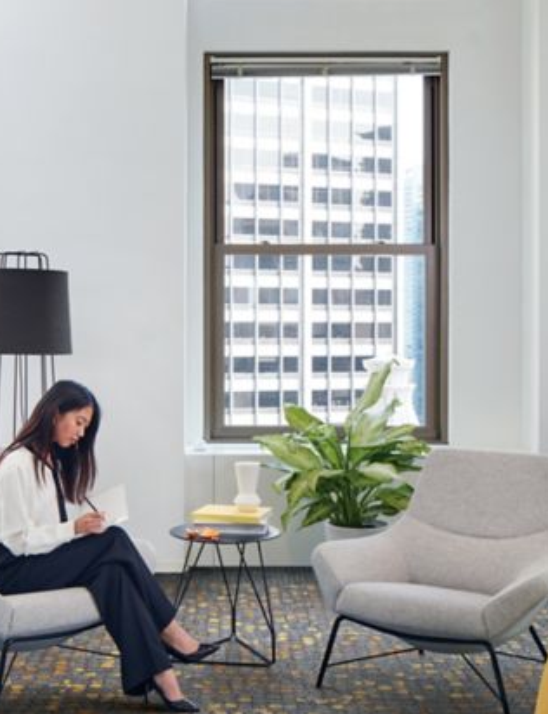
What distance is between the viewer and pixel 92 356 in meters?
6.87

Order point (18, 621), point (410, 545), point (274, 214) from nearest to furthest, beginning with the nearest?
point (18, 621), point (410, 545), point (274, 214)

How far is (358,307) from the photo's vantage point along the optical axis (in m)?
7.51

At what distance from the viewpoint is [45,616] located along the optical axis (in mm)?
4073

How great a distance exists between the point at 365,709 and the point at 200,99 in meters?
4.12

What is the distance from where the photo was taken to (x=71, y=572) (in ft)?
13.9

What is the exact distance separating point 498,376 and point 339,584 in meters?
3.10

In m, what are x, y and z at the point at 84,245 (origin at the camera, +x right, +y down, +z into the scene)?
(-0.99, -0.58, 6.90)

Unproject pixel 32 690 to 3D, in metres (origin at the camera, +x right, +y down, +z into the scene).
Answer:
(-0.83, 1.15, 4.41)

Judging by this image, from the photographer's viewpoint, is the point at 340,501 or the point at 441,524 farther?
the point at 340,501

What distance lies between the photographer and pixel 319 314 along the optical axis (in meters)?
7.51

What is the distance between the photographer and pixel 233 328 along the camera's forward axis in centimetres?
747

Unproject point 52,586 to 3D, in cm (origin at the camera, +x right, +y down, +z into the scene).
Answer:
(-72, 75, 423)

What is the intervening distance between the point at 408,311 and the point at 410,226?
476 millimetres

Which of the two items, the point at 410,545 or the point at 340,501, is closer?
the point at 410,545

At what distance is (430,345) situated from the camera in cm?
745

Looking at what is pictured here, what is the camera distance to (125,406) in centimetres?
688

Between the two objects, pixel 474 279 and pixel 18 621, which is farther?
pixel 474 279

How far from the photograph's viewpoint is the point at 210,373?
740 centimetres

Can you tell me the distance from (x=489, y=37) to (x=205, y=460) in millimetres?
2772

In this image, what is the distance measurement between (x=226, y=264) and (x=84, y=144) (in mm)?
1082

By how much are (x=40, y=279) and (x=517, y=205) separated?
2752 mm

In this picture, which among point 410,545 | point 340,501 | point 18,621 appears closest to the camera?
point 18,621
